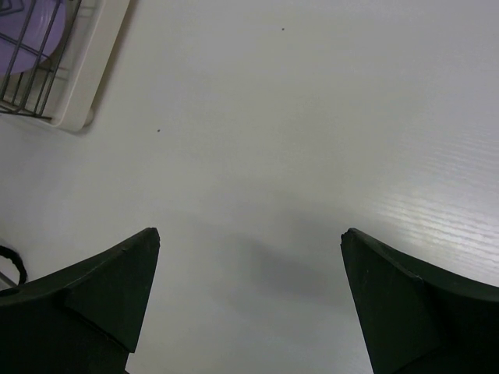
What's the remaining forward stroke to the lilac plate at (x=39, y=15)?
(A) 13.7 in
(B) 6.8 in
(A)

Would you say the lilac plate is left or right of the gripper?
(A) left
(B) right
(A)

